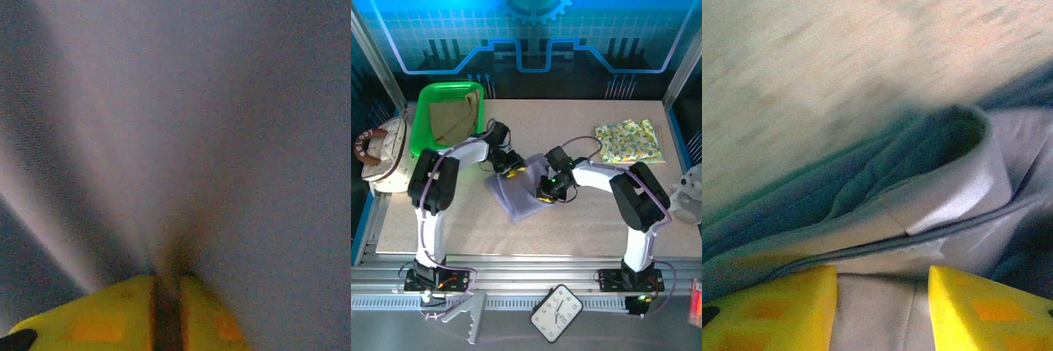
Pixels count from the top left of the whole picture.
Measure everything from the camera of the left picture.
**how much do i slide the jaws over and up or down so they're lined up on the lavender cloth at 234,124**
13 millimeters right / 48 millimeters up

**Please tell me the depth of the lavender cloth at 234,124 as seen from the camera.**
71 millimeters

